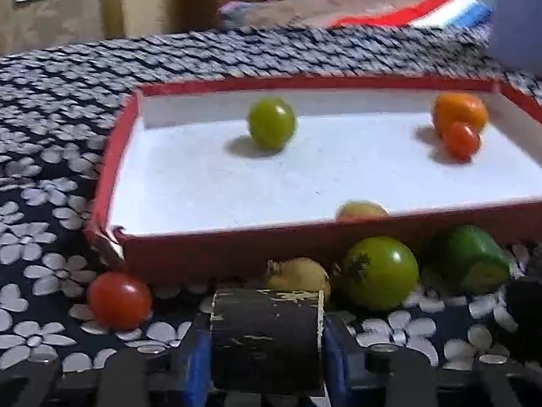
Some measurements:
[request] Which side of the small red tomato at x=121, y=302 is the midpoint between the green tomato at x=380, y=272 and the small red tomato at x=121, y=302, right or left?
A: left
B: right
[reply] B: right
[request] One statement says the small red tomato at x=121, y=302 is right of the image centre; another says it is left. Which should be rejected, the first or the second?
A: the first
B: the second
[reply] A: the first
